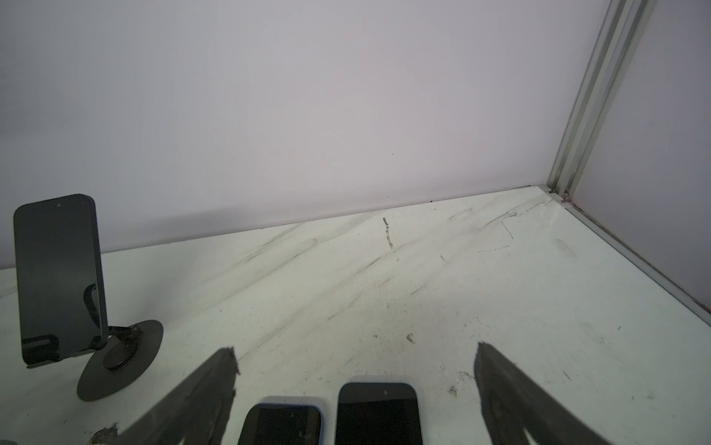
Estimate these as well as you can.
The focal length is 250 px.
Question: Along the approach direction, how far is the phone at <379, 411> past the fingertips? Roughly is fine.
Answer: Roughly 2 inches

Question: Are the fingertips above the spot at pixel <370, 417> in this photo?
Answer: Yes

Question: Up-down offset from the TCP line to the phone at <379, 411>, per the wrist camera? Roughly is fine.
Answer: 6 inches down

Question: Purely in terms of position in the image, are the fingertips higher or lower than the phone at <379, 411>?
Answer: Higher

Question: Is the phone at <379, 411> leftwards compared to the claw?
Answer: No

